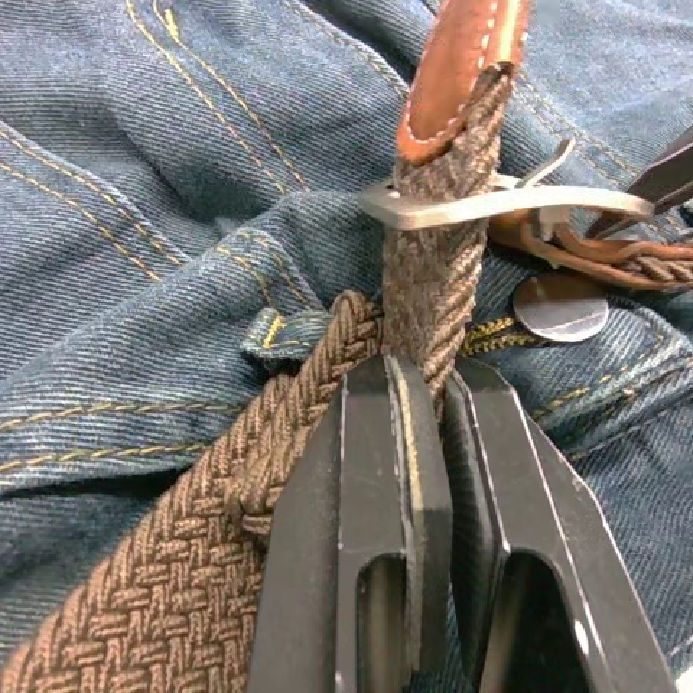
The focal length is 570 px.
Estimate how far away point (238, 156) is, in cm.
11.9
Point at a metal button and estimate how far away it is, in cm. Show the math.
Pixel: (560, 306)
Edge pixels: (513, 306), (608, 306)
Size in pixels = 608 - 513 = 95 px
Real size ~ 1.8 cm
Distance = focal length * real size / size in pixels = 570 * 1.8 / 95 = 10.8 cm
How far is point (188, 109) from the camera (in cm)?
12.4
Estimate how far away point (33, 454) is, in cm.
8.1
